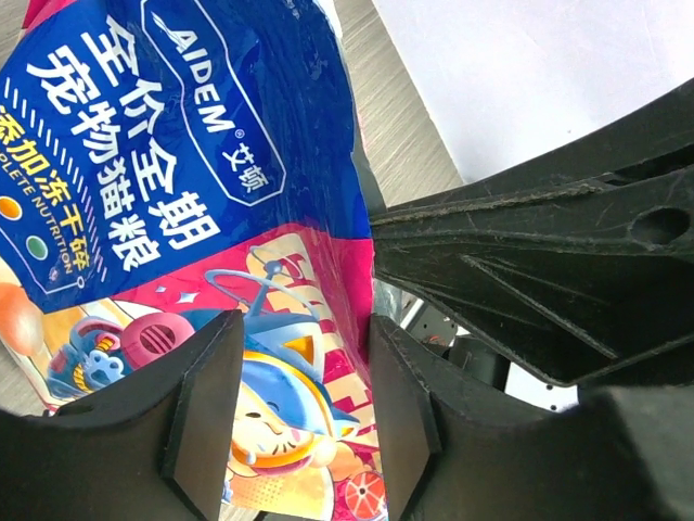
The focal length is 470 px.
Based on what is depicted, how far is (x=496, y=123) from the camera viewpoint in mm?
648

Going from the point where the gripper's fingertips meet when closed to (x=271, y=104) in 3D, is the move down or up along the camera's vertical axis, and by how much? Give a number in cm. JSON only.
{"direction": "up", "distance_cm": 6.5}

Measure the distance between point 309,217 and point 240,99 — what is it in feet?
0.138

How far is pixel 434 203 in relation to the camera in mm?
130

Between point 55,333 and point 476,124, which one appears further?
point 476,124

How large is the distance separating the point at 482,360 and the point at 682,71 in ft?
1.172

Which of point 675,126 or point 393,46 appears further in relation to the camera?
point 393,46

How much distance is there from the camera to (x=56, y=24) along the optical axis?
14.7cm

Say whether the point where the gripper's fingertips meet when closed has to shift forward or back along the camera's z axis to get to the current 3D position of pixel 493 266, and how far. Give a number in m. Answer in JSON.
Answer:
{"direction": "back", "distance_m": 0.021}

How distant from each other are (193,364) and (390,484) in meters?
0.053

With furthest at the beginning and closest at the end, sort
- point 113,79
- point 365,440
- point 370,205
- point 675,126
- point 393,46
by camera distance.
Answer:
point 393,46, point 365,440, point 113,79, point 370,205, point 675,126

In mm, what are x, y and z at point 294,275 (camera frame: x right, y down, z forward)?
(-20, 5, 174)

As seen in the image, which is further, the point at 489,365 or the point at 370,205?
the point at 489,365

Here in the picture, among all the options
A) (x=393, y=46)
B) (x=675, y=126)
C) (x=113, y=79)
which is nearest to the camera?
(x=675, y=126)

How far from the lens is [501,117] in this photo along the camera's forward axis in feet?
2.089

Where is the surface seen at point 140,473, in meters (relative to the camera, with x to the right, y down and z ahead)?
(-0.027, 0.028, 0.060)

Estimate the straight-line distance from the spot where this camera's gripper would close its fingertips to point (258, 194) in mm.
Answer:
44

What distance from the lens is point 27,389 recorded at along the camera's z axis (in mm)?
322

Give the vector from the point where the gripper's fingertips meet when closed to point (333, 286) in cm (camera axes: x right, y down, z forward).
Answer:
(1.0, -1.1, 0.0)

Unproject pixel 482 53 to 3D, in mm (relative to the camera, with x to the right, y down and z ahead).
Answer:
(166, -256, 592)

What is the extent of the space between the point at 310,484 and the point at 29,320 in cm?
15.5

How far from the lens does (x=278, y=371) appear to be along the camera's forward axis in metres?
0.193

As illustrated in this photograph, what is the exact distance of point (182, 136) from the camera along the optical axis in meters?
0.151

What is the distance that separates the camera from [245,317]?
0.608 ft

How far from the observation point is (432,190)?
2.083 feet

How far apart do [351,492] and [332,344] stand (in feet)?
0.268

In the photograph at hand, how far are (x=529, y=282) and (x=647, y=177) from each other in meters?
0.037
